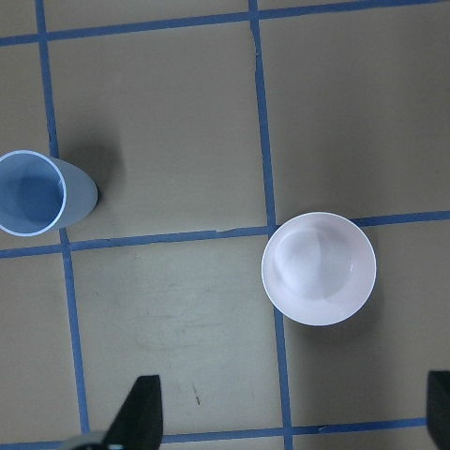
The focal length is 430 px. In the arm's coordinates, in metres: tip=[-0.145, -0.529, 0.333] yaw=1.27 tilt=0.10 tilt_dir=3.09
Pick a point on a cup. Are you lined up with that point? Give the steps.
Cup: at (35, 194)
Going straight down, the gripper lands at: (278, 271)
Error right in the picture ~ -0.261 m
Error up in the picture ~ 0.093 m
Picture right, in the arm's axes = (cos(yaw), sin(yaw)) = (cos(1.27), sin(1.27)) = (0.296, 0.955)
Picture up, in the arm's axes = (-sin(yaw), cos(yaw)) = (-0.955, 0.296)
Move = error right * picture right + error up * picture up = -0.261 * (0.296, 0.955) + 0.093 * (-0.955, 0.296) = (-0.166, -0.222) m
Target = tip + move = (-0.145, -0.529) + (-0.166, -0.222) = (-0.311, -0.751) m
Distance to move = sqrt((-0.166)**2 + (-0.222)**2) = 0.277 m
Lined up (within 0.02 m)? 0.277 >= 0.02, so no
